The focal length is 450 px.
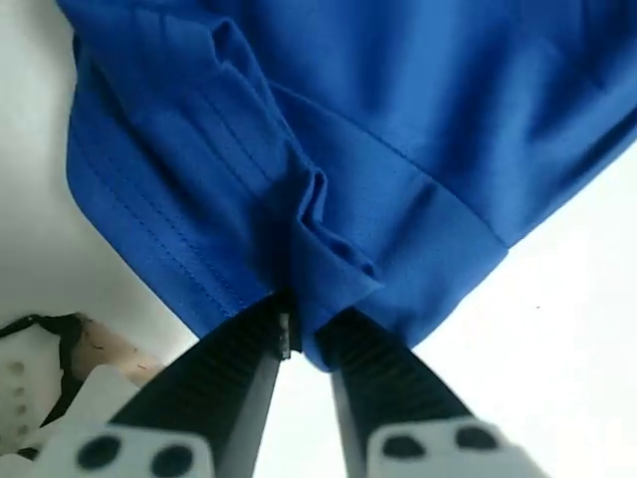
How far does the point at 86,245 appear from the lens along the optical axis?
0.151m

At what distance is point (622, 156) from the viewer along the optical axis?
0.155 m

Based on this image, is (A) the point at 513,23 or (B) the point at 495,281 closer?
(A) the point at 513,23

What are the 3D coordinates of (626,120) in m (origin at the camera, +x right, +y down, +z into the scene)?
(0.099, -0.036, 0.143)

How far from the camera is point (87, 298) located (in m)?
0.158

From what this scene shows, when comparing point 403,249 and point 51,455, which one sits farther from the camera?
point 403,249

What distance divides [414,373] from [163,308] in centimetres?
10.0

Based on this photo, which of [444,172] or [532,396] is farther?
[532,396]

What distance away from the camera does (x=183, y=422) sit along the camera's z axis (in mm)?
81

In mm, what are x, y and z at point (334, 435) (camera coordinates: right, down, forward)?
(9, 84, 190)

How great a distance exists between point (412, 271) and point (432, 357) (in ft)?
0.162

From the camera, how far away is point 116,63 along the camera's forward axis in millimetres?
125

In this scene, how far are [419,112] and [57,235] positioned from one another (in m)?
0.124

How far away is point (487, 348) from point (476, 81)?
0.336 feet

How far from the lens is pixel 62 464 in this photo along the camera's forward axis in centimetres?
6.8

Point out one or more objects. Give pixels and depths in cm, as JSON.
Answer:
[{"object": "blue shirt", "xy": [328, 130], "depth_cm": 13.9}]

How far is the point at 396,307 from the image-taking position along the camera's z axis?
0.152 m

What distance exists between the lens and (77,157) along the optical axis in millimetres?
134
